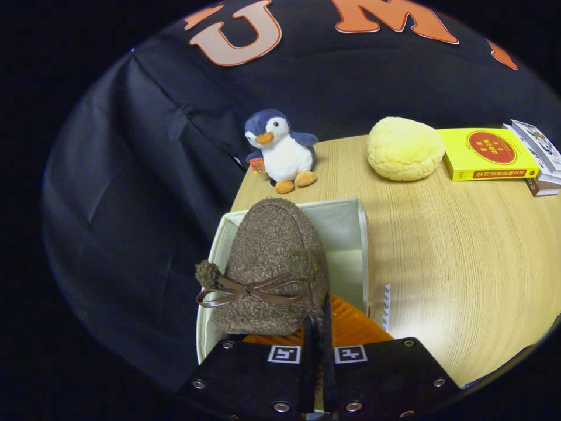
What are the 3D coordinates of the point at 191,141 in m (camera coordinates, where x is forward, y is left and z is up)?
(0.716, 0.394, 0.336)

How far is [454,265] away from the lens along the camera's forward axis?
0.205 meters

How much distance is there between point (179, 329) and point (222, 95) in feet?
3.417

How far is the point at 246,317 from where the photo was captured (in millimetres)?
102

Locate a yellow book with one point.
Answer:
(488,153)

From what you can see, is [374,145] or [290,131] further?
[290,131]

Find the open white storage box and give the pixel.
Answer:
[361, 233]

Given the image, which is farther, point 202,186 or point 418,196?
point 202,186

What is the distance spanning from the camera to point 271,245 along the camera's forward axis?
0.468 feet

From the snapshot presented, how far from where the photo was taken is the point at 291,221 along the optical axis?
15.3 centimetres

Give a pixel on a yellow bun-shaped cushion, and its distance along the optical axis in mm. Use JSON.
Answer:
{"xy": [405, 148], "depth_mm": 272}

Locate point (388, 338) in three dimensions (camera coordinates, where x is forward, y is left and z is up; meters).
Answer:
(0.065, -0.050, -0.075)

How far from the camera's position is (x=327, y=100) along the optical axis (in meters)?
0.501

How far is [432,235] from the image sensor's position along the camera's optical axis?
0.843ft

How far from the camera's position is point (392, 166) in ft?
0.984

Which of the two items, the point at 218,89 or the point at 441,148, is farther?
the point at 218,89

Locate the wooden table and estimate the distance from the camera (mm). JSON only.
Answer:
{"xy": [465, 251], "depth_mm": 205}

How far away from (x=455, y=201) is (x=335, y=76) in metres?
0.493

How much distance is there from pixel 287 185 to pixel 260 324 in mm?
407

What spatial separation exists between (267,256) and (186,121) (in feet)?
2.663

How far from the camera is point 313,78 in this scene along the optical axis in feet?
1.440

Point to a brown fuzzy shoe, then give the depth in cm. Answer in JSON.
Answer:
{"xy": [272, 263], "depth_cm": 13.2}

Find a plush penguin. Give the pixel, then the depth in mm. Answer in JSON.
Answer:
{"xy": [281, 147], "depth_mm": 414}
